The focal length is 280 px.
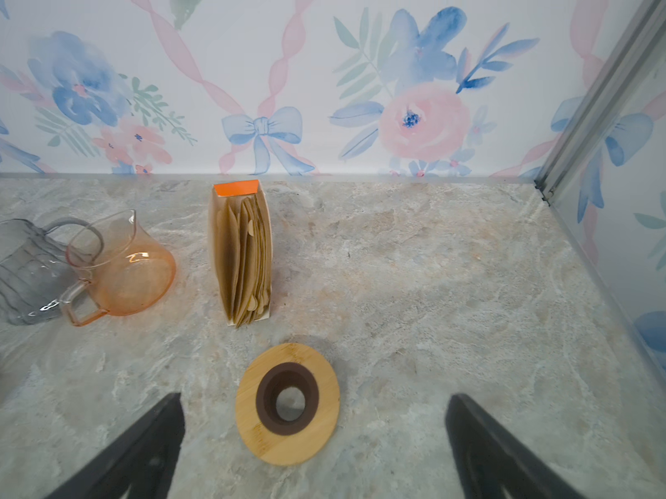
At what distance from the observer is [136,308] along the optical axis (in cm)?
35.1

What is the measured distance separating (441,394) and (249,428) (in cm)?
19.3

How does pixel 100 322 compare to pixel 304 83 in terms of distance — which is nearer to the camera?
pixel 100 322

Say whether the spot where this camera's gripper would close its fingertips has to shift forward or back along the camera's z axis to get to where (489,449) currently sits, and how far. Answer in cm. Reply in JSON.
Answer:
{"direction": "back", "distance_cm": 1.8}

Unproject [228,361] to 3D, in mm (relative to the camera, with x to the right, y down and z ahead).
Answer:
(-119, 119, 312)

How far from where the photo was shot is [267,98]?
1.484 feet

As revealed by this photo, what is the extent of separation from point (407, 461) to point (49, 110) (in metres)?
0.747

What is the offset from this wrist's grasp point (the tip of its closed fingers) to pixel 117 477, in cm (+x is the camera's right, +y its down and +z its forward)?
(-3.9, -0.5, -3.7)

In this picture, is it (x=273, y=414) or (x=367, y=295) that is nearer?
(x=273, y=414)

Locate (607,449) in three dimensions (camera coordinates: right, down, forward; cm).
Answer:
(24.6, 16.8, 26.7)

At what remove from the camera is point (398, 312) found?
0.350 metres

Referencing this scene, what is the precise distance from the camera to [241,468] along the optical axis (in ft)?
0.830

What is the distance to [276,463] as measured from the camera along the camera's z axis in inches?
9.25

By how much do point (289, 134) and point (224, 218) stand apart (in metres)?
0.247

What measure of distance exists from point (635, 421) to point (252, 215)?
42.6cm

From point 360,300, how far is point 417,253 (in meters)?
0.112

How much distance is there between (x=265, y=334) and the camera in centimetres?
33.1

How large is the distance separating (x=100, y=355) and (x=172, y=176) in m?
0.335

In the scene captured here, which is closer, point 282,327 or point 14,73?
point 282,327

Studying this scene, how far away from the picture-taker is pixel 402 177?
54.6cm

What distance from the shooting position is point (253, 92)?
44.6 centimetres

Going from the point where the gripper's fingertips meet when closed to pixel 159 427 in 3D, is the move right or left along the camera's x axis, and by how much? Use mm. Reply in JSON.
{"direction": "left", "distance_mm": 39}

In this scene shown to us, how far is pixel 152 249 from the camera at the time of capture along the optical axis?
398 mm

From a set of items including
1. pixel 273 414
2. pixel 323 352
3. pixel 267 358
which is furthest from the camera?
pixel 323 352

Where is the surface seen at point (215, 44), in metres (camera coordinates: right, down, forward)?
(-0.172, -0.282, 0.399)

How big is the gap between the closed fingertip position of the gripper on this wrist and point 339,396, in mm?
218

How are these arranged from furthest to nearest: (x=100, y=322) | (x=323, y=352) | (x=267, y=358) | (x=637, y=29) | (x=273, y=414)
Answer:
(x=637, y=29) > (x=100, y=322) > (x=323, y=352) > (x=267, y=358) > (x=273, y=414)
